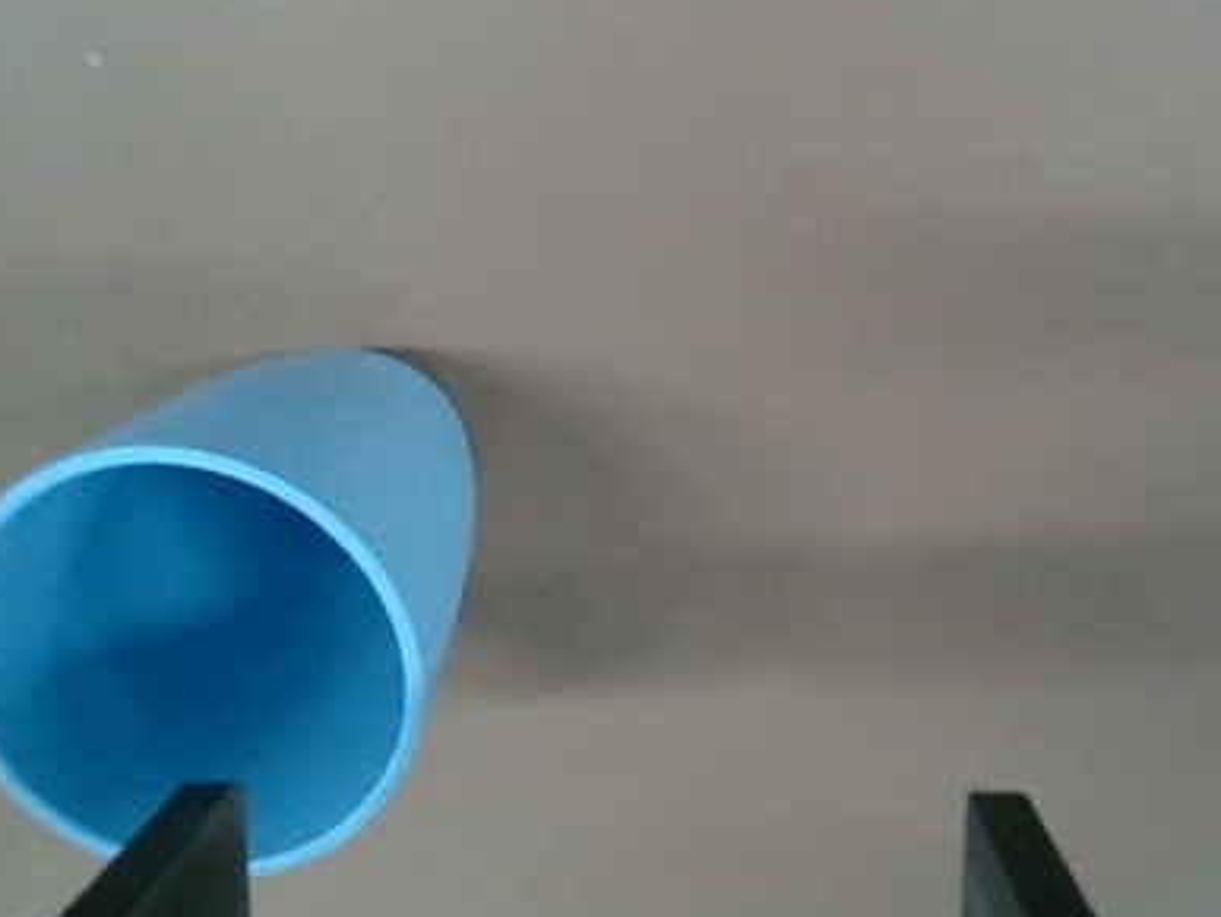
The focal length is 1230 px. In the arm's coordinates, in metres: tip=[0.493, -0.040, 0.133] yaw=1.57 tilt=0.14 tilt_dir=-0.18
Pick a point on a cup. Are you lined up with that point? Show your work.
Cup: pixel (216, 592)
Going straight down, the gripper lands at: (661, 478)
Offset right in the image ~ -0.096 m
Offset up in the image ~ -0.013 m
Image right, in the arm's axes = (cos(yaw), sin(yaw)) = (cos(1.57), sin(1.57)) = (0.001, 1.000)
Image up, in the arm's axes = (-sin(yaw), cos(yaw)) = (-1.000, 0.001)
Move = offset right * image right + offset up * image up = -0.096 * (0.001, 1.000) + (-0.013) * (-1.000, 0.001) = (0.013, -0.096) m
Target = tip + move = (0.493, -0.040) + (0.013, -0.096) = (0.506, -0.136) m
Distance to move = sqrt(0.013**2 + (-0.096)**2) = 0.097 m
Lined up (within 0.02 m)? 0.097 >= 0.02, so no
